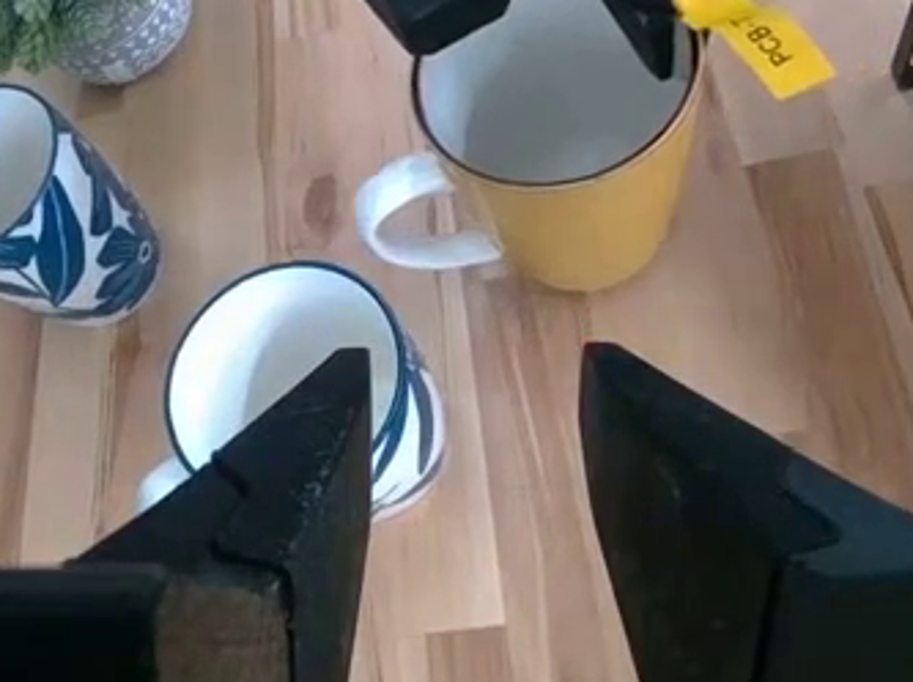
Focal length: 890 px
<question>Would shifting the gripper to the left, as the camera sees it, shrink its sideways misalignment with the yellow mug? Format: JSON</question>
<answer>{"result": "no"}</answer>
<question>Which side edge of the image does the yellow mug manage to be nearer to than the handle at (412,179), right or left? Format: JSON</question>
<answer>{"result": "right"}</answer>
